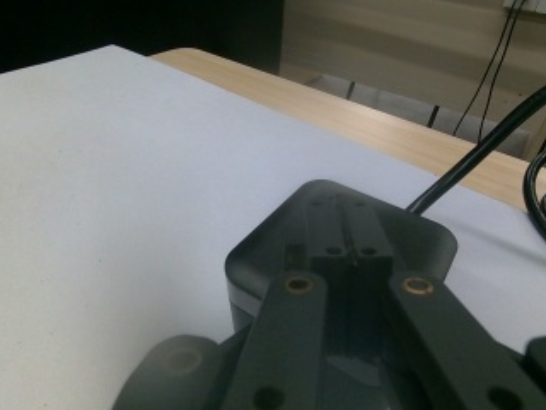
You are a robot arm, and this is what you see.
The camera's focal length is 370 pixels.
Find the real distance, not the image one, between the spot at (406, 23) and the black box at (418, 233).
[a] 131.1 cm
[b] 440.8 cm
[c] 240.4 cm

a

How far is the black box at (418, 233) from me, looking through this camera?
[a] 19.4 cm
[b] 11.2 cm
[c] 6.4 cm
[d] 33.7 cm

b

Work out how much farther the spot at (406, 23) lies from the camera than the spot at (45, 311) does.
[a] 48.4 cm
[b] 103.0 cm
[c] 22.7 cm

b

